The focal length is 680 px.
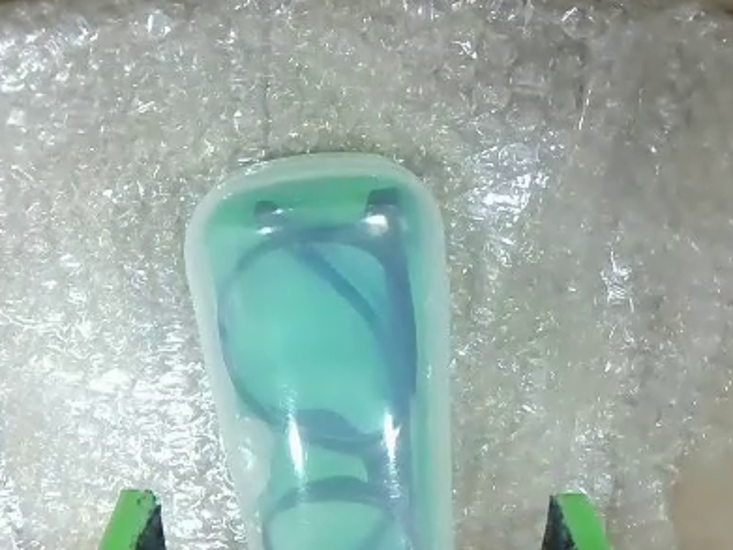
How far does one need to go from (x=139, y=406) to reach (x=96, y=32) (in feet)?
0.348

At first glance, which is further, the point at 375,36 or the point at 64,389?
the point at 64,389

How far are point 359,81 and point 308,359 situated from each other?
0.232 ft

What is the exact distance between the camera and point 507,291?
18.8cm

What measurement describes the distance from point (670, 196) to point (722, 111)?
1.19 inches

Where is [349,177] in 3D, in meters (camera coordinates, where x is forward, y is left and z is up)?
(0.158, 0.004, 0.023)

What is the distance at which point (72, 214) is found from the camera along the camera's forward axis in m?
0.167

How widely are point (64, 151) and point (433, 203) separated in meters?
0.095

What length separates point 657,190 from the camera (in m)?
0.176

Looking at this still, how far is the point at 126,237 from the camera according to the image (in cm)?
17.1

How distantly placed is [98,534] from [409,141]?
0.162 metres

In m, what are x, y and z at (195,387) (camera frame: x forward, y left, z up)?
(0.190, 0.050, -0.032)

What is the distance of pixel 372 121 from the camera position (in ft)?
0.553

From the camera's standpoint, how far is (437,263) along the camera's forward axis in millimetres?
165

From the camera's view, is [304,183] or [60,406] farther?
[60,406]

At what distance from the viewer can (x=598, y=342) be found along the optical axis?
198mm

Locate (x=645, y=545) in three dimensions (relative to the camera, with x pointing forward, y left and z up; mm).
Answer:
(206, -97, -91)

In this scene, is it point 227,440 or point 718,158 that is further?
point 227,440

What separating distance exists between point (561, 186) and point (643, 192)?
24 mm

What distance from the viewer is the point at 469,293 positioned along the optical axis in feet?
0.613

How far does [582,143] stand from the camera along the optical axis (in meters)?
0.174
